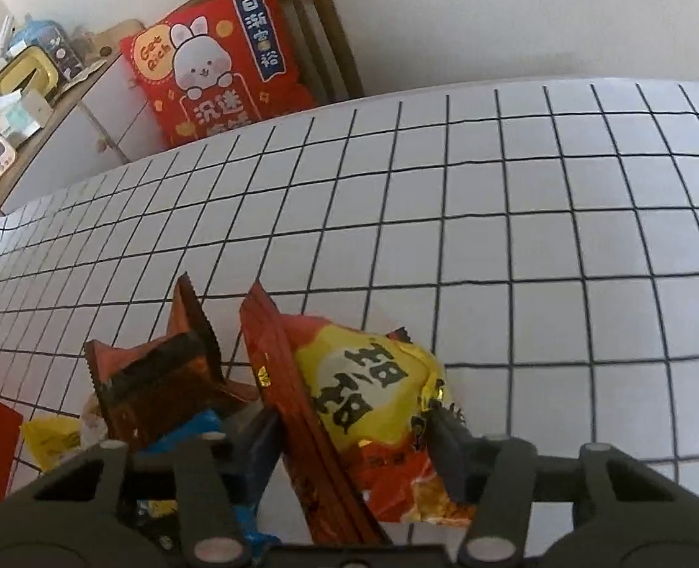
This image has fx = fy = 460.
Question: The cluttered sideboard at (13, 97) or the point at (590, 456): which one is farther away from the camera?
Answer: the cluttered sideboard at (13, 97)

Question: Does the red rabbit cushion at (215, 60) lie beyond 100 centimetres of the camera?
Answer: no

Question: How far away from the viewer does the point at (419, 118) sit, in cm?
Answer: 32.4 centimetres

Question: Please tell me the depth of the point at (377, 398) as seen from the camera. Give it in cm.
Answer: 11.9 centimetres

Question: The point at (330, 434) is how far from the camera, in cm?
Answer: 11.7 centimetres

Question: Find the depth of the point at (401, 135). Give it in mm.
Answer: 320 millimetres

